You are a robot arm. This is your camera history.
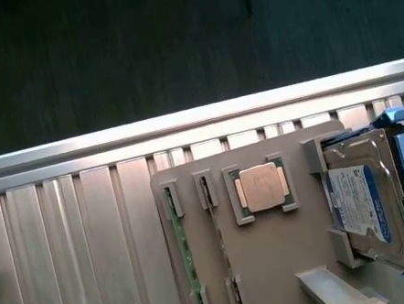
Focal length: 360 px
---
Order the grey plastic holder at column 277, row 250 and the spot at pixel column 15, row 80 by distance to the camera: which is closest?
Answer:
the grey plastic holder at column 277, row 250
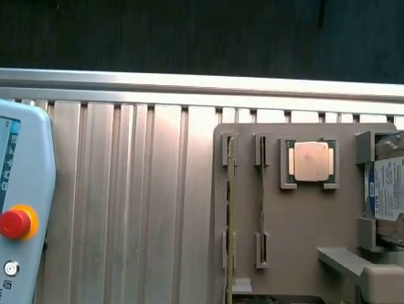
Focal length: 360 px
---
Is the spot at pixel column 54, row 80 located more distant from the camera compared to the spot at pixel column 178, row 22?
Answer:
no
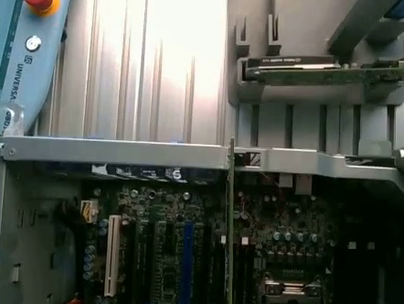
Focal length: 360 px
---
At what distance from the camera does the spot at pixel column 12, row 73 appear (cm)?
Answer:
41.0 cm
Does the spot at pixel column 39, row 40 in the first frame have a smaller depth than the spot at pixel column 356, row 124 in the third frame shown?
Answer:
no
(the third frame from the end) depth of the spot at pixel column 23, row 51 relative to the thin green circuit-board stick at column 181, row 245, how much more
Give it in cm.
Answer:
93.5 cm
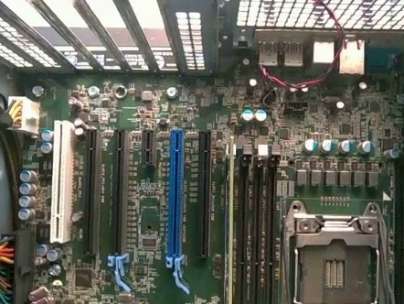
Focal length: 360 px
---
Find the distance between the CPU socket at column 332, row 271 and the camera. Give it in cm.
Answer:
25.1 cm
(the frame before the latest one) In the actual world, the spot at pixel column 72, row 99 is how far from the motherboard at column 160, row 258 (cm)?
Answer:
21.4 cm
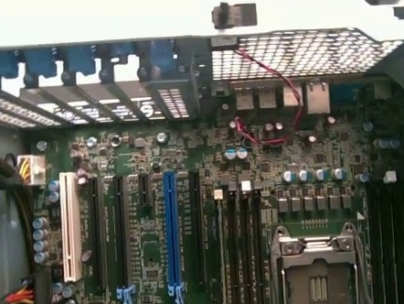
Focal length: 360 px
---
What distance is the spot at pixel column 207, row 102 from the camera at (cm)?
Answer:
29.8 cm
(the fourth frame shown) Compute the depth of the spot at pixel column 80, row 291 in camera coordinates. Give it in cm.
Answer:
25.8 cm
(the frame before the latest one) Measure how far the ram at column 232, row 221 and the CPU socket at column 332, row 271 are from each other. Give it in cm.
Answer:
8.1 cm
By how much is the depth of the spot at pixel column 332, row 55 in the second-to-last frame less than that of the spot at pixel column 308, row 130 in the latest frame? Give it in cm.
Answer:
5.2 cm
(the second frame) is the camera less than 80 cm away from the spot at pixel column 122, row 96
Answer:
yes
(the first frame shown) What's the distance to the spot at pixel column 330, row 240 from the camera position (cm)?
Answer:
36.1 cm
